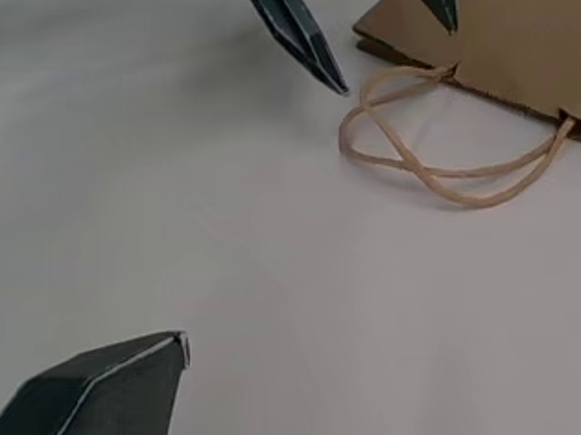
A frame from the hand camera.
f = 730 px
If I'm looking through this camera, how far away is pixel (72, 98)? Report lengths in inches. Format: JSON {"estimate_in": 14.6}
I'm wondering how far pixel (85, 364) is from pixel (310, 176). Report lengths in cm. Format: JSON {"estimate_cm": 24.1}
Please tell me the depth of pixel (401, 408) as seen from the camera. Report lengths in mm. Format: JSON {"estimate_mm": 229}
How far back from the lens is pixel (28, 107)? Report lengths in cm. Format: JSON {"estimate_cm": 37.0}
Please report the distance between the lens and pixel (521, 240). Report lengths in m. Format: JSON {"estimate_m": 0.280}
